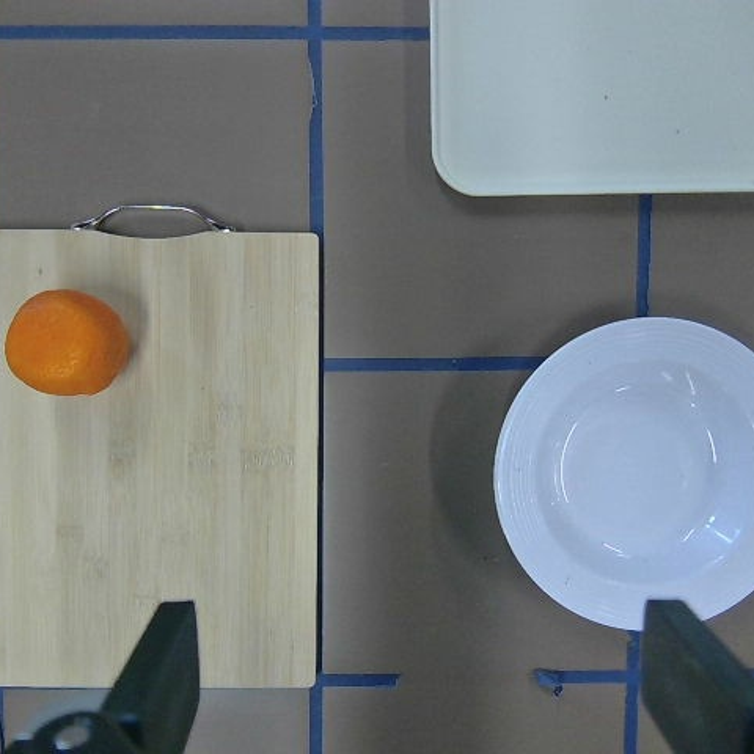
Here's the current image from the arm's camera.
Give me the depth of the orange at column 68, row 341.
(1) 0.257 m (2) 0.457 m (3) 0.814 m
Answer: 2
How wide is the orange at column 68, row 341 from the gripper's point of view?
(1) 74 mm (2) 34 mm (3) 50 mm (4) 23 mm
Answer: 1
